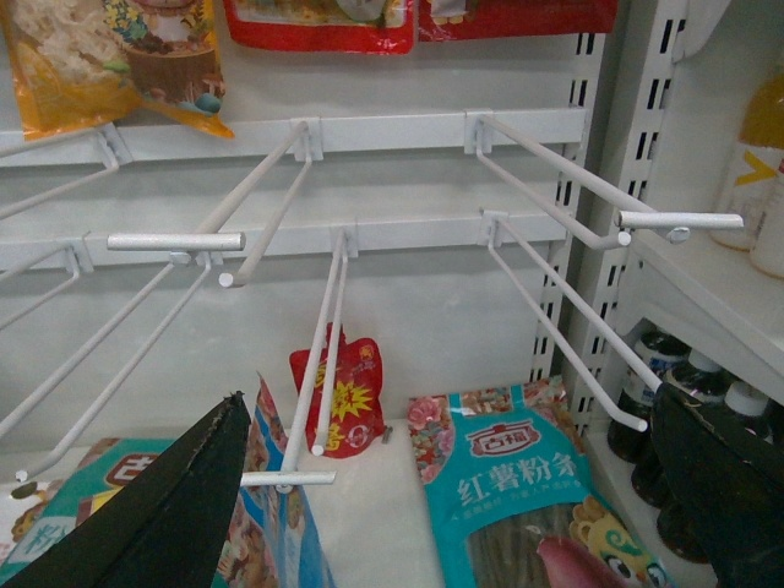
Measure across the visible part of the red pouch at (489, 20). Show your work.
Real size ≈ 15.1 cm
Edge pixels: (419, 20), (614, 20)
Size in the image = 614 − 419 = 195 px
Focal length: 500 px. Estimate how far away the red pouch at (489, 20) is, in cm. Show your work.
Depth = focal length × real size / size in the image = 500 × 15.1 / 195 = 38.7 cm
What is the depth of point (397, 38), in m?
0.386
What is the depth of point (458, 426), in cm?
58.6
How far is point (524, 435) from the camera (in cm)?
54.6
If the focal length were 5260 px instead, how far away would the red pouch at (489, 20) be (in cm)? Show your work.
Depth = focal length × real size / size in the image = 5260 × 15.1 / 195 = 407.3 cm
